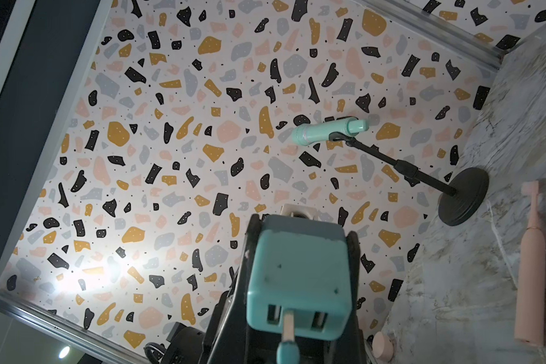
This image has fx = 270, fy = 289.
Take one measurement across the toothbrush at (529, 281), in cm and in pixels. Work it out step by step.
Actual span ≈ 20.8 cm
Edge pixels: (528, 344), (533, 180)
Span in the image = √((533 - 528)² + (344 - 180)²) = 164 px
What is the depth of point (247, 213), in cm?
71.4
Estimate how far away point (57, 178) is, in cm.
72.2
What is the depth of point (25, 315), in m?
0.69
